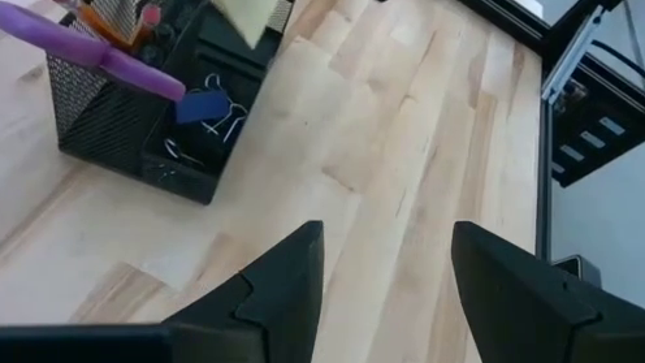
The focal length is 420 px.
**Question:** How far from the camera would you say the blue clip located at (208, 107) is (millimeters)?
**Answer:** 321 mm

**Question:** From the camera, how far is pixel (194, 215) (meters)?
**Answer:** 0.304 m

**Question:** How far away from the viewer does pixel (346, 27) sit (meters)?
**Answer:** 0.490 m

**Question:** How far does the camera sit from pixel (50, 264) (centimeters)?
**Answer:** 25.5 cm

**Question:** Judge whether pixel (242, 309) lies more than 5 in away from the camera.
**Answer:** no

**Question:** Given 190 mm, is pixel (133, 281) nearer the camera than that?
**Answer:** no

